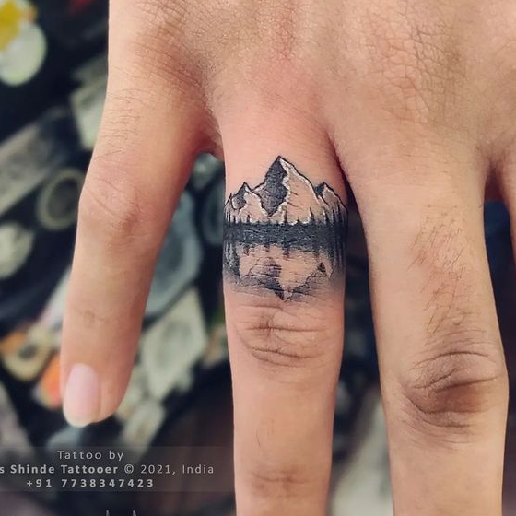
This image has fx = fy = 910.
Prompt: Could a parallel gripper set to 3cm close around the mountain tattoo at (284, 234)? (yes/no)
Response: Yes

